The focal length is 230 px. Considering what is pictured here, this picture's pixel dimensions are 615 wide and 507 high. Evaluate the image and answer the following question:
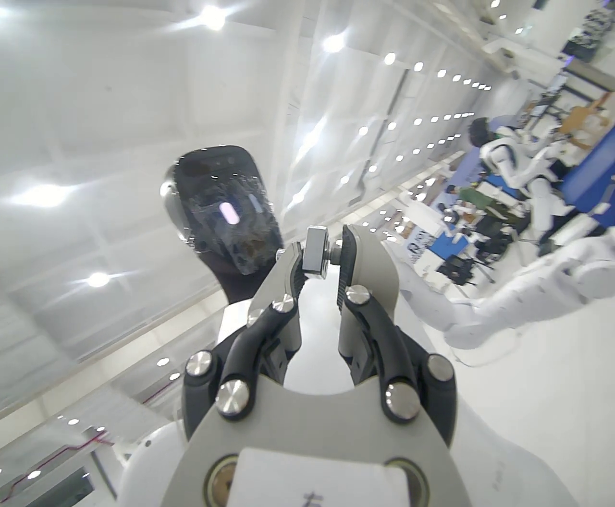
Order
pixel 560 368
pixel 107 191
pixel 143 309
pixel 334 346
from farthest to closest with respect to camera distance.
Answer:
pixel 143 309
pixel 107 191
pixel 560 368
pixel 334 346

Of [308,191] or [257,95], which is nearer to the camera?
[257,95]

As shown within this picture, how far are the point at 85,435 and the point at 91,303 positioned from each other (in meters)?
2.236

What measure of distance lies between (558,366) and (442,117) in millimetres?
6560

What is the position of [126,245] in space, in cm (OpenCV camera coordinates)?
(-253.2, 2.9, 292.6)

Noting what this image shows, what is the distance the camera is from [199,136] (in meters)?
2.815

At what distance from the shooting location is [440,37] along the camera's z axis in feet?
13.951

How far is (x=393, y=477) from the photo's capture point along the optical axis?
4.4 cm

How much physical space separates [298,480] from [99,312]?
4570mm

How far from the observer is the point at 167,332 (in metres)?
3.657

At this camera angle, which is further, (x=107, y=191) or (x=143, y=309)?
(x=143, y=309)

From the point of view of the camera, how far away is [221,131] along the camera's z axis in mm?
2961

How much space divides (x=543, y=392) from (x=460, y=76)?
6.890m

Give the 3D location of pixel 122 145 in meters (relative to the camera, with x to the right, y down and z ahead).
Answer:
(-2.095, -1.062, 2.339)

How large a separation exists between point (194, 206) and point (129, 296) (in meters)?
4.126

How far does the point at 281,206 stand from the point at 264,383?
4.652m

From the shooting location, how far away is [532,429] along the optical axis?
1350mm

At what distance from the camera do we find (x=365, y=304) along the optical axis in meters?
0.085

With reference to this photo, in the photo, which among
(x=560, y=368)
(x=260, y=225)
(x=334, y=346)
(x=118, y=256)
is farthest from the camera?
(x=118, y=256)

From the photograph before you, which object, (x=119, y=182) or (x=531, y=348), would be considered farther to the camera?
(x=119, y=182)

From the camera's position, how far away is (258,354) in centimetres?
7.1

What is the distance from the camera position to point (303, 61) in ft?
10.003

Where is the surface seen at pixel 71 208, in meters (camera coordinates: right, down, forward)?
(-2.706, -0.385, 2.320)
